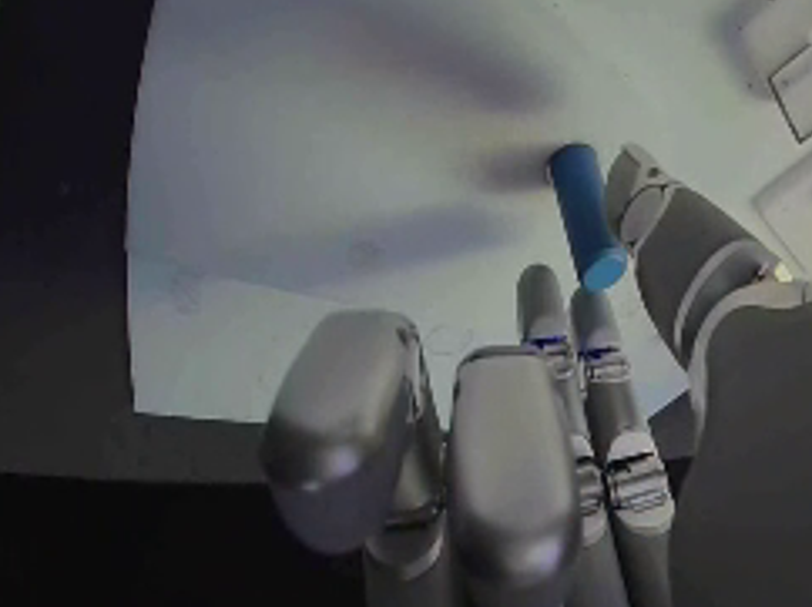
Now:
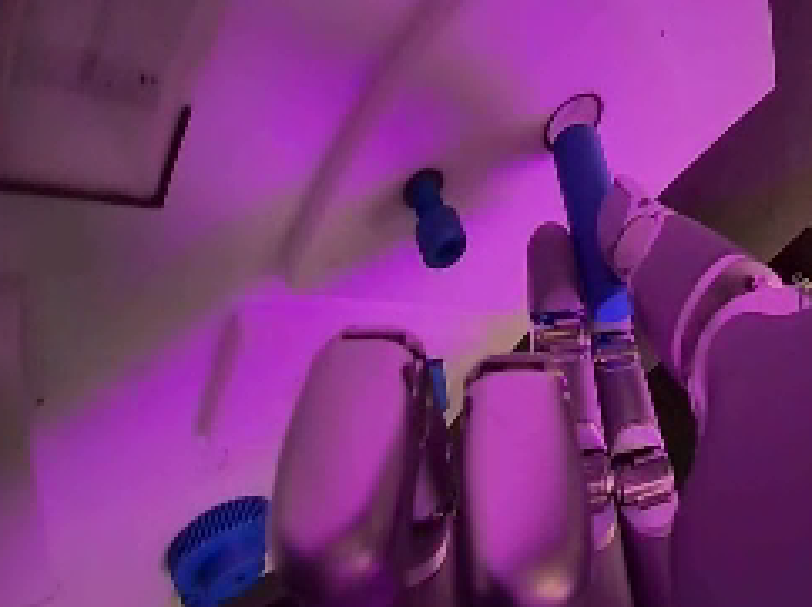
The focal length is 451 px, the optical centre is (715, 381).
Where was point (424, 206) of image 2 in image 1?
out of view
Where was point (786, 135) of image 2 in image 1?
out of view
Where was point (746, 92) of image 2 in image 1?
out of view
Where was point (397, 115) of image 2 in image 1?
out of view
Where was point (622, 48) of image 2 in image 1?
out of view
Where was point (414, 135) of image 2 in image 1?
out of view
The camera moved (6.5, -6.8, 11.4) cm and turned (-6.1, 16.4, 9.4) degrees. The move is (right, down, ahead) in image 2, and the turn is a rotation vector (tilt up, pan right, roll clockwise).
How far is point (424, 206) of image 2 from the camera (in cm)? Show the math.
In image 1: out of view, so can't triangulate
Depth by eye ≈ 10.4 cm
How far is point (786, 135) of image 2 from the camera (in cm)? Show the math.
In image 1: out of view, so can't triangulate
Depth by eye ≈ 30.0 cm
